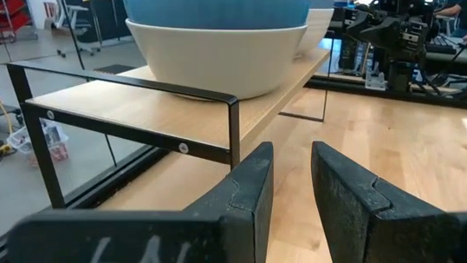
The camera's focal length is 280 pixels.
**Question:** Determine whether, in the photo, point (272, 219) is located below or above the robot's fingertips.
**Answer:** Below

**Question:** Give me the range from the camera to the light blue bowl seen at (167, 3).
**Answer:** 19.2 cm

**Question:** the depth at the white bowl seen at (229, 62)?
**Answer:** 21.3 cm

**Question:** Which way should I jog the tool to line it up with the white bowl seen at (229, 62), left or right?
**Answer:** Left

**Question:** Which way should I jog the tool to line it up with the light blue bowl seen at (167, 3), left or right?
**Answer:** Left

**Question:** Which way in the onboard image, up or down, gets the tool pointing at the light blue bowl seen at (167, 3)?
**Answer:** Up

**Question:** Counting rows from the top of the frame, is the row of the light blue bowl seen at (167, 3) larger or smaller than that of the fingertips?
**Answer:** Smaller

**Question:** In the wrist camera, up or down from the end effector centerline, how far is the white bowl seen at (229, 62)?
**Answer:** Up: 1.7 cm

